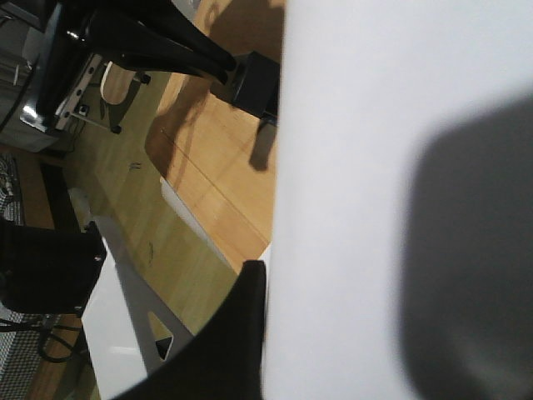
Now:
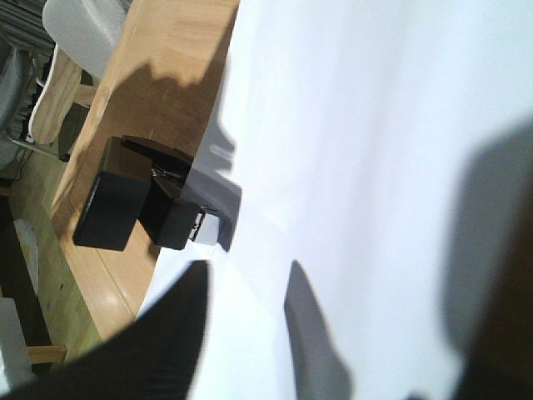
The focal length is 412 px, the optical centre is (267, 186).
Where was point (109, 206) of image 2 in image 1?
[253, 83]
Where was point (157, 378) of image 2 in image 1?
on the gripper
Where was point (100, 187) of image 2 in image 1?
[249, 66]
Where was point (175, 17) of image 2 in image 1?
out of view
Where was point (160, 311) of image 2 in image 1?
on the gripper
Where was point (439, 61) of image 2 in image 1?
out of view
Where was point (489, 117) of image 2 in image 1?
out of view
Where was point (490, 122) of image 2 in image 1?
out of view
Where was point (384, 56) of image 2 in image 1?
out of view
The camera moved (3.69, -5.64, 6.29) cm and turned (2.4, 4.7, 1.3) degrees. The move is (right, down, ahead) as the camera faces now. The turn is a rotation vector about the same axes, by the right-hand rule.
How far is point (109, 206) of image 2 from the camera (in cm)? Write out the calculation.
Same point in image 1: (253, 83)
Lens distortion: small
Corrected for the turn = (253, 83) rotated by (-2.4, -4.7, -1.3) degrees = (217, 101)
Disparity in x = 217 - 109 = 108 px
Pixels from centre = 217 - 267 = -50 px
Depth = (focal length · move right - pixels from centre · move ahead) / disparity = (412 · 3.69 - (-50) · 6.29) / 108 = (1520.28 - (-314.5)) / 108 = 1834.78 / 108 = 17.0 cm
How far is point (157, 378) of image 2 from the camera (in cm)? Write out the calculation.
Same point in image 1: it moves with the camera, so can't triangulate
Depth ≈ 7.0 cm
